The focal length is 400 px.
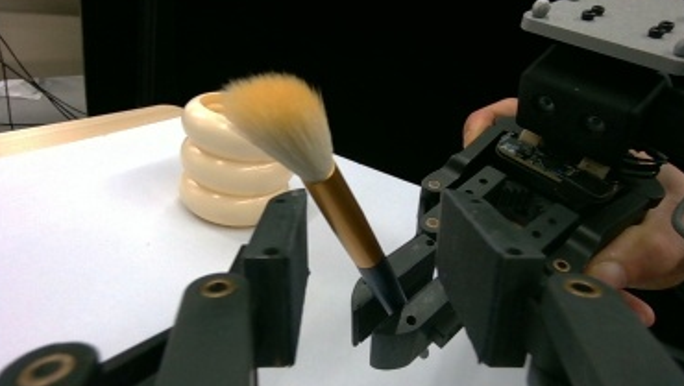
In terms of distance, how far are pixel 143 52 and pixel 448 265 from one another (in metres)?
1.529

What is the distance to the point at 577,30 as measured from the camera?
138 mm

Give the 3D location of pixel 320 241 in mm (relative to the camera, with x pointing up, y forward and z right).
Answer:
(-44, 371, -20)

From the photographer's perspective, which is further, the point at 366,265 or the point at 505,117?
the point at 505,117

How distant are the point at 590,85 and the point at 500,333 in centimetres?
10.8

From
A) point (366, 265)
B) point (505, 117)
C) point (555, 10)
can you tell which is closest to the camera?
point (366, 265)

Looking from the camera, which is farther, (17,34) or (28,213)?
(17,34)

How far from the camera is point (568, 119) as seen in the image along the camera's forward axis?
151 mm

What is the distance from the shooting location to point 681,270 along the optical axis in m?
0.173

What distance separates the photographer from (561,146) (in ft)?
0.538

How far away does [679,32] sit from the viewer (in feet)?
0.431

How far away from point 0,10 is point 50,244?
1.527 m

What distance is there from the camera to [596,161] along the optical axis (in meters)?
0.157

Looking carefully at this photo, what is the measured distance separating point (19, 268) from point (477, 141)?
0.294 meters

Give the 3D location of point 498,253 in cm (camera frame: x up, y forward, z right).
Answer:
(-1.1, 7.3, 2.9)

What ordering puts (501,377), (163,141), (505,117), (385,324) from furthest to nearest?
(163,141) > (501,377) > (505,117) > (385,324)

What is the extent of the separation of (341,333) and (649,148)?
20.6 cm

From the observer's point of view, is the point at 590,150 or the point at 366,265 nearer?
the point at 366,265

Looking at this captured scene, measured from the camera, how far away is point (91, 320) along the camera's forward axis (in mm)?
239

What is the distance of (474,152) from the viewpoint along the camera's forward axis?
0.174 metres

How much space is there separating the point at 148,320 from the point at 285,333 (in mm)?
213

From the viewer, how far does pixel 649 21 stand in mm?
138

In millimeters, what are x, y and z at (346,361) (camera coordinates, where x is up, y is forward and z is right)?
(-108, 257, 3)
